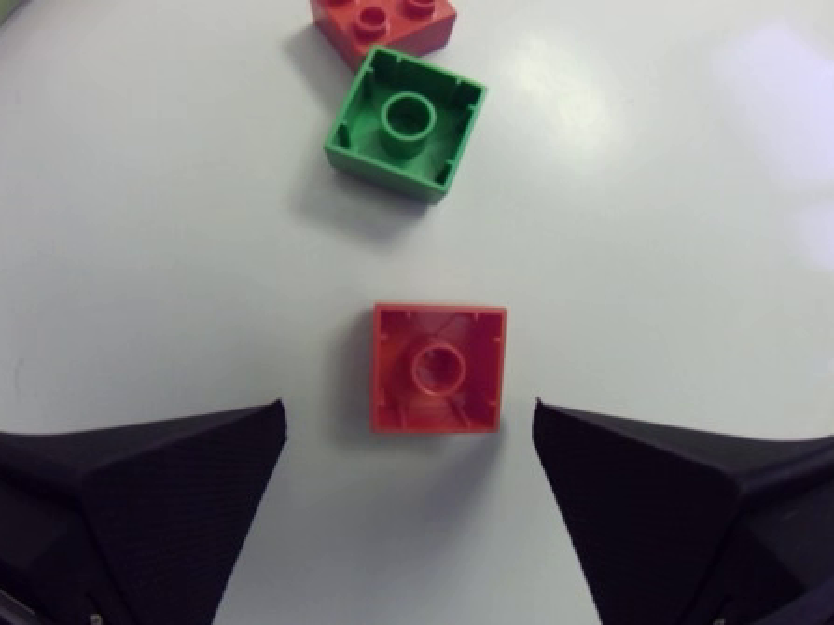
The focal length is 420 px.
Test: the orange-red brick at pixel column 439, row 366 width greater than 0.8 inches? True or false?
true
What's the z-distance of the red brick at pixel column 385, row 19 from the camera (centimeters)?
9.4 centimeters
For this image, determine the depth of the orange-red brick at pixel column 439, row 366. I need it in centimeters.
10.5 centimeters
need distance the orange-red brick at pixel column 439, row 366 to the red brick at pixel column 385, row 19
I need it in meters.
0.093 meters
